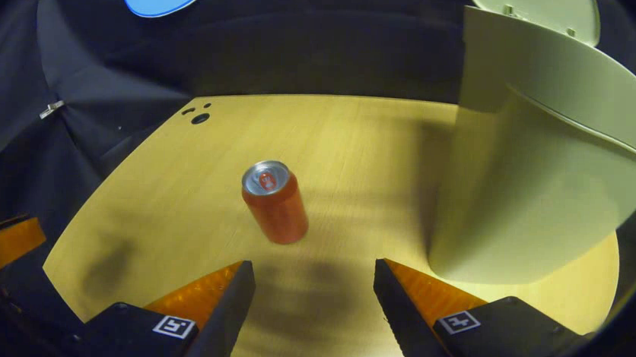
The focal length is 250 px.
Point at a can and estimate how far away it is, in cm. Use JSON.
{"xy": [270, 187], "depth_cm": 24.6}
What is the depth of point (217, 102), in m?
0.70
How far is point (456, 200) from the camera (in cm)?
18.9
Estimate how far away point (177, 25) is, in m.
0.43
